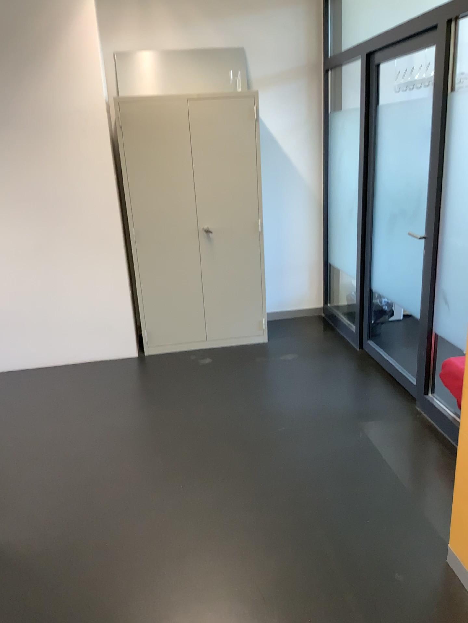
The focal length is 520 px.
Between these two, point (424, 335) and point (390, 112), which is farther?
point (390, 112)

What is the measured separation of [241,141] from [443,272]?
69.0 inches

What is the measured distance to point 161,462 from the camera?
2693 millimetres

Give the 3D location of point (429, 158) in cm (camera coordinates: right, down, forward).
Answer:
(100, -75, 265)

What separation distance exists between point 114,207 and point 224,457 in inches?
79.8

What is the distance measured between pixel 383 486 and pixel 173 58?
342 cm

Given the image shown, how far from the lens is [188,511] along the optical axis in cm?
232

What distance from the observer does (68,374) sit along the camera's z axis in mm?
3820

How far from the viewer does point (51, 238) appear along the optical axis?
148 inches

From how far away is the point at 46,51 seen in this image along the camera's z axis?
134 inches

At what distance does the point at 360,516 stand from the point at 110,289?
8.12 ft

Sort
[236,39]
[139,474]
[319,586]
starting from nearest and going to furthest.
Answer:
[319,586] < [139,474] < [236,39]

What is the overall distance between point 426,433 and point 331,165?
2.45 meters

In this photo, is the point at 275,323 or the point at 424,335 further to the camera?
the point at 275,323

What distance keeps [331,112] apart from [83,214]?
7.12 feet

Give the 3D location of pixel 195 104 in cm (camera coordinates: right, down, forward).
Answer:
(-26, -140, 362)

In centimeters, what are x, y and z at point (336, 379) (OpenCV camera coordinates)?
(70, 51, 350)

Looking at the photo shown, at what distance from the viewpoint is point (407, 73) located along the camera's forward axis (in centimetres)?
332

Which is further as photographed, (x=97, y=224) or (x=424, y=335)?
(x=97, y=224)

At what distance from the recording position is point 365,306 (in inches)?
160

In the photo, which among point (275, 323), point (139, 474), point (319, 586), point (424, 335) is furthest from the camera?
point (275, 323)

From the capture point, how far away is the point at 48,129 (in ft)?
11.6

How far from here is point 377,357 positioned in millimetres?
3729
